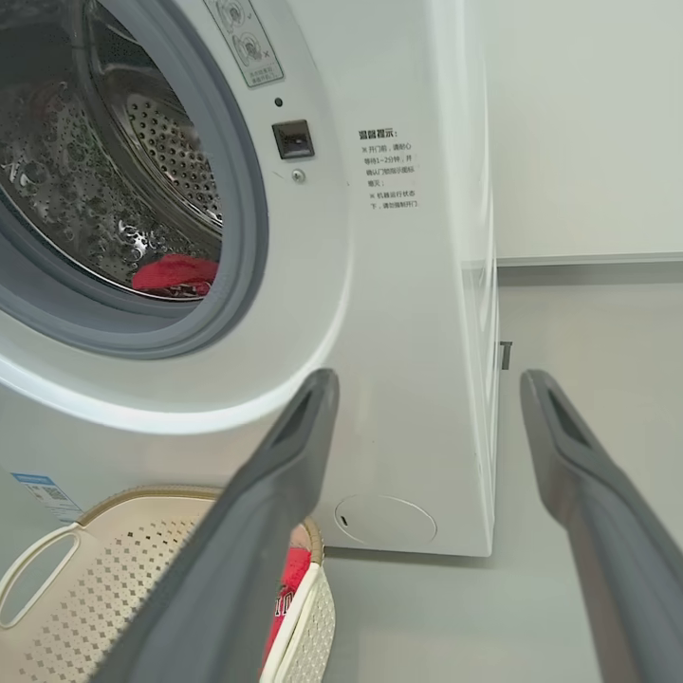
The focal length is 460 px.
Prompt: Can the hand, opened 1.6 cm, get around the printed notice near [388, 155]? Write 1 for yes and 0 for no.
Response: 0

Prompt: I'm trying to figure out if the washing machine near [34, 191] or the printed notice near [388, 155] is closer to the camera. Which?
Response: the printed notice

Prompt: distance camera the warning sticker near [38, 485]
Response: ~54 cm

